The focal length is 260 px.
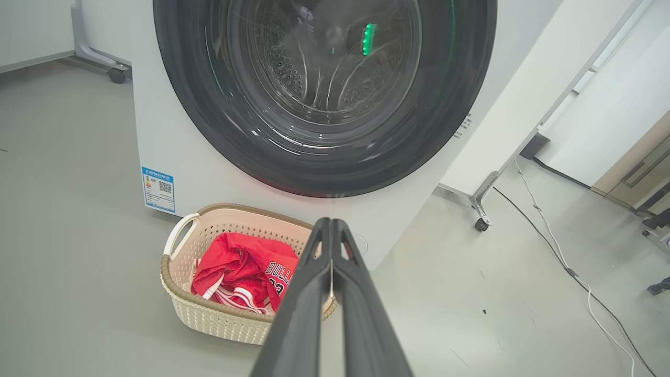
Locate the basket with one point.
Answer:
(209,314)

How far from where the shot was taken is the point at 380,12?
12.81 inches
